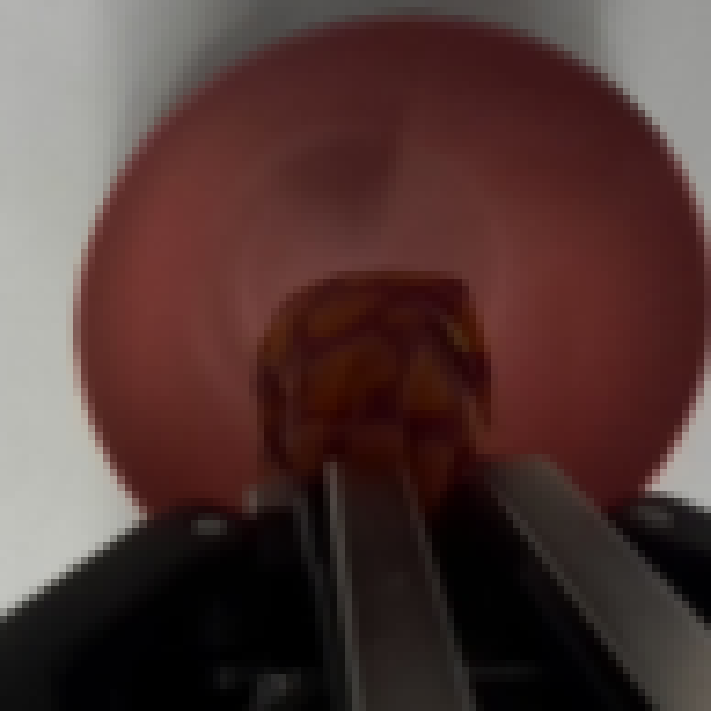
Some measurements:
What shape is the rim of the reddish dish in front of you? Round
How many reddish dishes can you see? One
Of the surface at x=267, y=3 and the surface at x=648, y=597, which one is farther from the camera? the surface at x=267, y=3
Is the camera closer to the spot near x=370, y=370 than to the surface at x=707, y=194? yes
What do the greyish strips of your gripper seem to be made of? Metal
